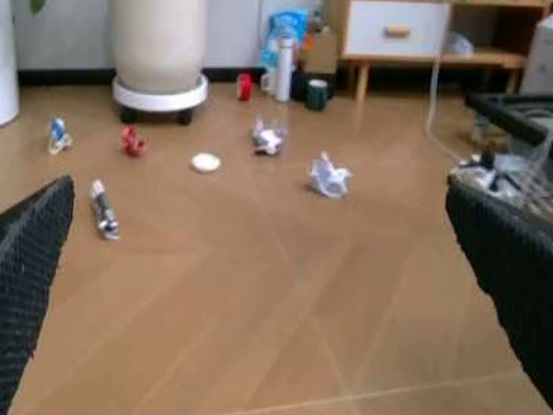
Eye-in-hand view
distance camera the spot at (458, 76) Around 101.1in
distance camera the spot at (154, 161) Around 56.4in
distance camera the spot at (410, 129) Around 76.2in
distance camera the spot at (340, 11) Around 79.9in
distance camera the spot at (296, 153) Around 63.4in
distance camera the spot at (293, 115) Around 75.2in
